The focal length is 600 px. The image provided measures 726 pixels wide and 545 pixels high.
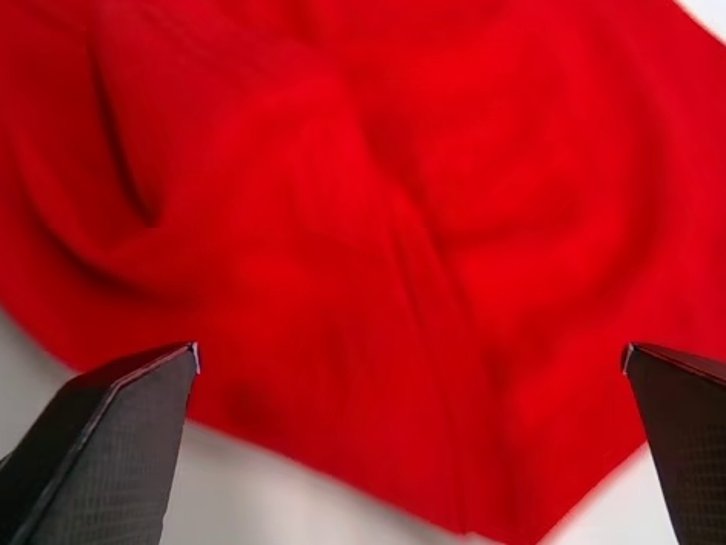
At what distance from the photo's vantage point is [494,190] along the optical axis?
0.605 ft

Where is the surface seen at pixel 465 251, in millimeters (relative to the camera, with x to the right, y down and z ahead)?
(29, -6, 170)

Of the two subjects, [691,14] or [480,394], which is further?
[691,14]

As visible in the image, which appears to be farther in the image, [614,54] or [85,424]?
[614,54]

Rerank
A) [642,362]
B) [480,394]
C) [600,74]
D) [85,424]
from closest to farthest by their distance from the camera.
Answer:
1. [85,424]
2. [642,362]
3. [480,394]
4. [600,74]

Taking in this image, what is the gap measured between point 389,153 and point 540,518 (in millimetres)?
106

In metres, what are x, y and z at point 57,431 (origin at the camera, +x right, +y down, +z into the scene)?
(-0.033, 0.017, 0.065)

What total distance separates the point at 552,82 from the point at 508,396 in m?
0.121

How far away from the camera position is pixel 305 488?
0.130 m

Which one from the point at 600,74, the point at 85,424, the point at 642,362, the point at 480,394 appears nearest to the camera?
the point at 85,424

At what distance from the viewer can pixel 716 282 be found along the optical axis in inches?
7.40

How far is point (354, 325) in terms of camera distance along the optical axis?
146 millimetres

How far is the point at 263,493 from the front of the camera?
127 millimetres

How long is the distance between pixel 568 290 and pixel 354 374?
0.072m

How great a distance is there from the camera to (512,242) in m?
0.175

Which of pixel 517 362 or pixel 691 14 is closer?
pixel 517 362

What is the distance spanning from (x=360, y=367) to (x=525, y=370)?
1.74 inches

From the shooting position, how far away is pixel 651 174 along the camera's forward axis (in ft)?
0.655

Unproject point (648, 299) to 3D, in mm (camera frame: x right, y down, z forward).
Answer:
(85, 8, 176)

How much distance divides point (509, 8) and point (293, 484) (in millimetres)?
181

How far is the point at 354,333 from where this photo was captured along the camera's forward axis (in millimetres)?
145

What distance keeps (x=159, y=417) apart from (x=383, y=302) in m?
0.074

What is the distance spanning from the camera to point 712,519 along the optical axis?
73 millimetres
